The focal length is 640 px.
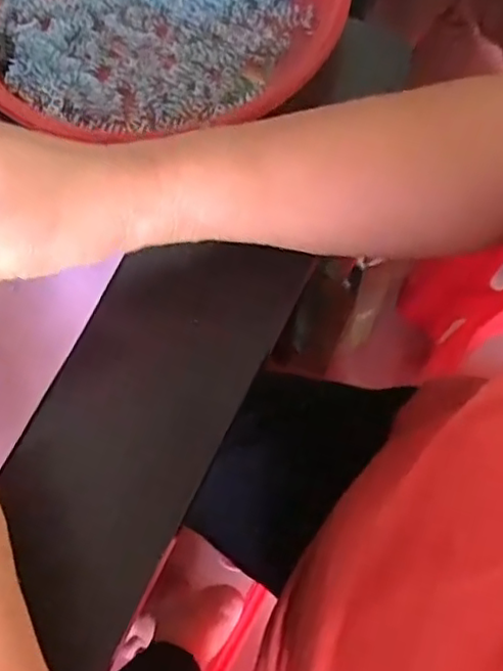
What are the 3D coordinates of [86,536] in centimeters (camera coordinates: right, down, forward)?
(-13.5, 16.5, 50.2)

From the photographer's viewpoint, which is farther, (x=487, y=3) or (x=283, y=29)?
(x=487, y=3)

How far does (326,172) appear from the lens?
1.015 feet

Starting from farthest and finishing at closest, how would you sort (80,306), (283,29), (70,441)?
1. (70,441)
2. (283,29)
3. (80,306)

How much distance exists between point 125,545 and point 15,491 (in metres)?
0.10

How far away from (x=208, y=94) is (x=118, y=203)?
0.542 ft

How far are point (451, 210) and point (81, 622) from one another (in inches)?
15.85

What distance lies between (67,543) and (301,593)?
205 mm

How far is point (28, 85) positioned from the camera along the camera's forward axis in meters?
0.39

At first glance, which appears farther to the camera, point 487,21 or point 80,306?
point 487,21

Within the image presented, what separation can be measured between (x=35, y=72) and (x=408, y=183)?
0.766ft

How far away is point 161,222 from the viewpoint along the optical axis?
282 millimetres

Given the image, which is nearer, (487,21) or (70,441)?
(70,441)

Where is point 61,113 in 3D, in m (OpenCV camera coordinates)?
(-0.115, -0.132, 0.386)

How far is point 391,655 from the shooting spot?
265 mm

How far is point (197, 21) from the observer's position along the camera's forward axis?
419 millimetres

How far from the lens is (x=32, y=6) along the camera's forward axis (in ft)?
1.38

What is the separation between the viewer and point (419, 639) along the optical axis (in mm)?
253

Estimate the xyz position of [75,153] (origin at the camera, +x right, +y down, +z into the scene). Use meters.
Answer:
(-0.073, -0.074, 0.264)

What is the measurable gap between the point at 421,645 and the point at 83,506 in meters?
0.33

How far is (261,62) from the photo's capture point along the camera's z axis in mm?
414

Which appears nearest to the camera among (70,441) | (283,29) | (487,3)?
(283,29)

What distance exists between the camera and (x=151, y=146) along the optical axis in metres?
0.29
